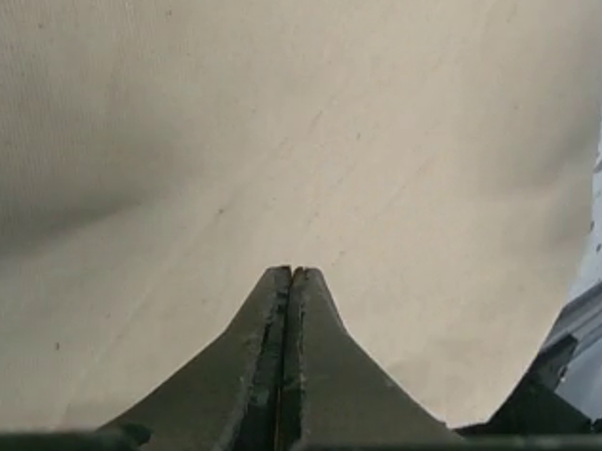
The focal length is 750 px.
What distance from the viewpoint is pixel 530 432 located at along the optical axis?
622mm

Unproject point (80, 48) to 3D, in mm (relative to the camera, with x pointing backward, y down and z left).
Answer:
(-147, -35, 44)

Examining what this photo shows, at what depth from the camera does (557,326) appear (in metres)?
0.69

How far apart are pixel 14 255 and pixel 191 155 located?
4.6 cm

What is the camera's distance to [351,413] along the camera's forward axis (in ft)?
0.26

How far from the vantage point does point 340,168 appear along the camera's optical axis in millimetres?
224

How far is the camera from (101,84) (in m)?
0.15

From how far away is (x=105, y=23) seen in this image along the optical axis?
0.485 feet

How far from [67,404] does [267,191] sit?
7.3 cm

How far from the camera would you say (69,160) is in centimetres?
15.6

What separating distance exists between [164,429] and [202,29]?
4.39 inches

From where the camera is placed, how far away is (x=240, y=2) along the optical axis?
0.17m

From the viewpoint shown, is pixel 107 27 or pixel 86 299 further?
pixel 86 299

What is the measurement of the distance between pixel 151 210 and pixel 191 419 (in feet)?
0.35

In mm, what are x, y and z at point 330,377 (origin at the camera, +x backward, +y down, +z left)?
(-91, 18, -4)

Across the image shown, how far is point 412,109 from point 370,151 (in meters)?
0.02

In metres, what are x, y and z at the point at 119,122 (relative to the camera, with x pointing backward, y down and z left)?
(-0.161, -0.022, 0.039)

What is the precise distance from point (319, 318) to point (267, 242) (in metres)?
0.10

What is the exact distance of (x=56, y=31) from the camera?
142 mm
